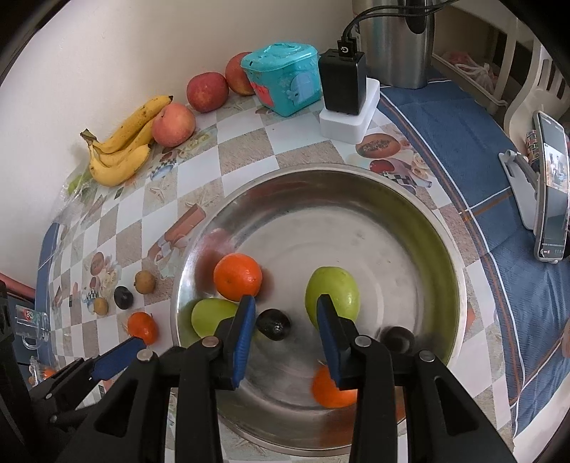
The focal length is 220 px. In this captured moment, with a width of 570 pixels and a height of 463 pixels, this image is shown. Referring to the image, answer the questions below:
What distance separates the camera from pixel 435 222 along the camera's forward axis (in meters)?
0.134

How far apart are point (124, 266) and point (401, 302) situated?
0.323m

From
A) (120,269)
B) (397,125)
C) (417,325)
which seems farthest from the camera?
(120,269)

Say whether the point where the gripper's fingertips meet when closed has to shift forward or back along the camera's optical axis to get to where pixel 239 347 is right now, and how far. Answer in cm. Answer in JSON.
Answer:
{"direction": "back", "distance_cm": 5.1}

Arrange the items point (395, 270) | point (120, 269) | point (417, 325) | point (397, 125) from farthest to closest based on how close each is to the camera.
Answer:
point (120, 269) → point (397, 125) → point (395, 270) → point (417, 325)

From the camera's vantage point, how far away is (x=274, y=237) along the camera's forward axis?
7.71 inches

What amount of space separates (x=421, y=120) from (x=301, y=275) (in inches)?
9.71

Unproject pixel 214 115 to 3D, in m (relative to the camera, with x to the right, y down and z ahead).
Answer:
(-0.112, -0.210, 0.298)

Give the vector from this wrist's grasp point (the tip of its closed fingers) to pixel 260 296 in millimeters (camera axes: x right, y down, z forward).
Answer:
(-21, 8, 54)

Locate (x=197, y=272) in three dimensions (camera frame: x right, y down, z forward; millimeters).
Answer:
(-77, 25, 182)

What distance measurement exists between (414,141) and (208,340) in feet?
0.873

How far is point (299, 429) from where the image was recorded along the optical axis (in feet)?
0.403

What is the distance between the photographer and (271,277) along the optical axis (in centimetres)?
18.6

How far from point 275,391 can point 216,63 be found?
49.2cm

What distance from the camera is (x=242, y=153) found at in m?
0.244

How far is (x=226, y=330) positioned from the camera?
0.089 metres

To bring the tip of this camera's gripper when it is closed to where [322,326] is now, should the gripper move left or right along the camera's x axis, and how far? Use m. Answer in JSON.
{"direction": "right", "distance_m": 0.018}

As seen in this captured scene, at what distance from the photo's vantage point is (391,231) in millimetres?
167

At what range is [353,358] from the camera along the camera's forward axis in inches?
2.84

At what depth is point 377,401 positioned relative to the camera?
0.047 metres

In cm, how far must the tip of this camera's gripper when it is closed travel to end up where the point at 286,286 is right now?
5.2

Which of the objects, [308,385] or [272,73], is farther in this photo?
[272,73]

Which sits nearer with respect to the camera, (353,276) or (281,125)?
(353,276)

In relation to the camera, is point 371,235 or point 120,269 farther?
point 120,269

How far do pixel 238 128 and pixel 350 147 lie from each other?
154 millimetres

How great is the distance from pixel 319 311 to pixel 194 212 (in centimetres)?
18.4

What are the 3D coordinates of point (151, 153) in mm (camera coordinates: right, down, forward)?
(-236, -164, 314)
